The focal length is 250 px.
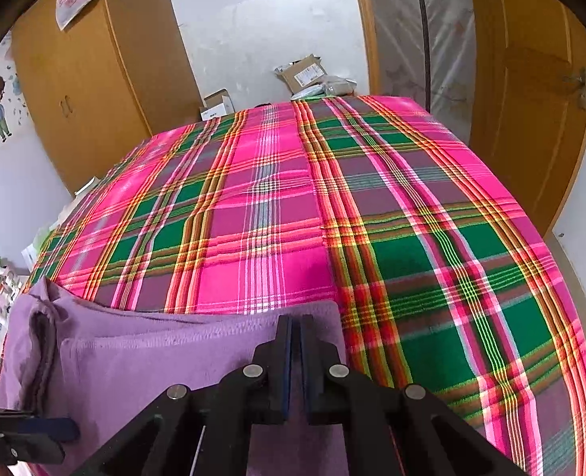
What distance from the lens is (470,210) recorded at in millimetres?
176

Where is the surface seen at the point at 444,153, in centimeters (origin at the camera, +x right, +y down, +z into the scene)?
(18.4, -10.7, 24.8)

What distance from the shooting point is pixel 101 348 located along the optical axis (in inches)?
4.53

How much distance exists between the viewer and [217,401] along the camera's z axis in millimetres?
58

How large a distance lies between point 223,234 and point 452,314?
0.610 feet

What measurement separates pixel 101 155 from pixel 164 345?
4.007ft

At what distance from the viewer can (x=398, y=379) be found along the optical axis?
10.2 centimetres

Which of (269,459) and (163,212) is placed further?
(163,212)

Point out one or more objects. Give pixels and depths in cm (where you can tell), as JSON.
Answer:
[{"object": "wardrobe", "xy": [83, 81]}, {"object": "plaid bed", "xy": [420, 237], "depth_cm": 16.5}, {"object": "orange wooden door", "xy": [540, 117]}]

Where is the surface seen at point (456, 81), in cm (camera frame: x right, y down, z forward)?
(111.6, -112.4, 115.4)

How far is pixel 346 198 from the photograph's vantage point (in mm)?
212

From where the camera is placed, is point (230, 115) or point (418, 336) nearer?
point (418, 336)

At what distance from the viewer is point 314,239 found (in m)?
0.18

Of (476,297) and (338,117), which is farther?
(338,117)

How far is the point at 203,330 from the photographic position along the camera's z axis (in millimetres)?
116

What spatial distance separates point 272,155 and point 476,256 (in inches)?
10.12

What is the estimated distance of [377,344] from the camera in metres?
0.12

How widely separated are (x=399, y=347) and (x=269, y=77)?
1.41 m
